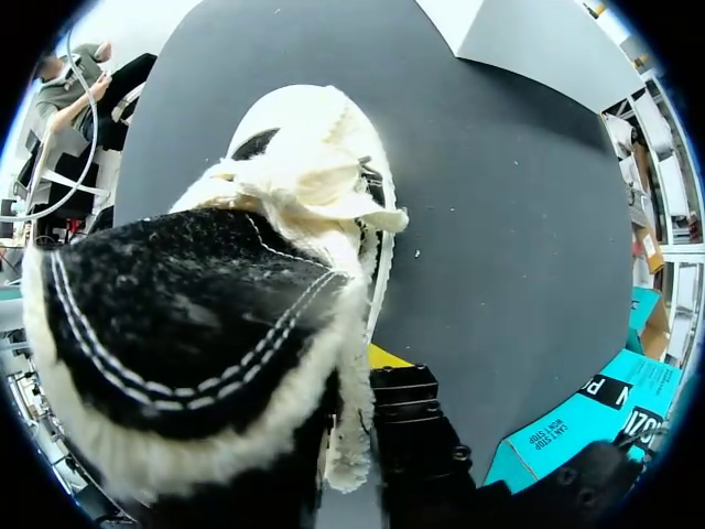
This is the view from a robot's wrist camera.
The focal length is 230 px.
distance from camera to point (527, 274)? ~14.3 cm
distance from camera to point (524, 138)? ~14.2 cm
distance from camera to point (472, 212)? ~14.3 cm
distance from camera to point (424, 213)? ~14.3 cm
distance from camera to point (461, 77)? ~14.2 cm
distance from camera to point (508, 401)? ~14.4 cm
